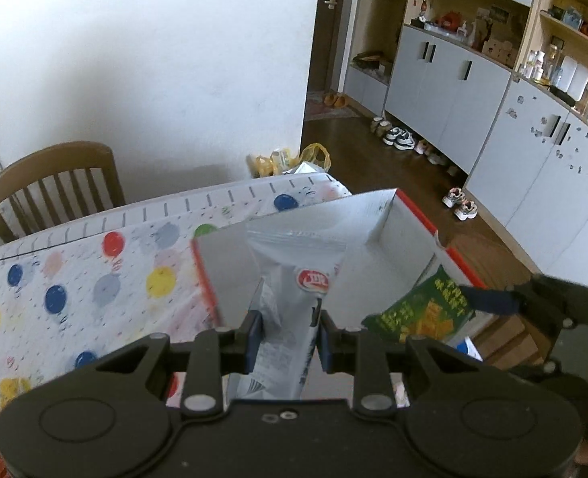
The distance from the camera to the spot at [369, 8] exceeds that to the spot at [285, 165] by 81 centimetres.
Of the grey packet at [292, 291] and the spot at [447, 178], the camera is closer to the grey packet at [292, 291].
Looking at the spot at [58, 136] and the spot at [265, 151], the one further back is the spot at [265, 151].
